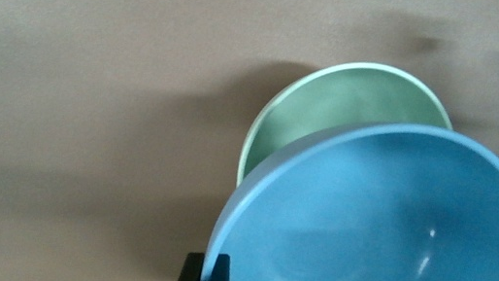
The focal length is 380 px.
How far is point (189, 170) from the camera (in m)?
0.254
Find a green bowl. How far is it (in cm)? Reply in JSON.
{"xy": [359, 93], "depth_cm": 23.0}
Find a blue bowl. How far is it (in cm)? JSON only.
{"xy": [392, 229], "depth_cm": 18.1}
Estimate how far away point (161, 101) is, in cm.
24.0
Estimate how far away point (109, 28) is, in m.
0.225
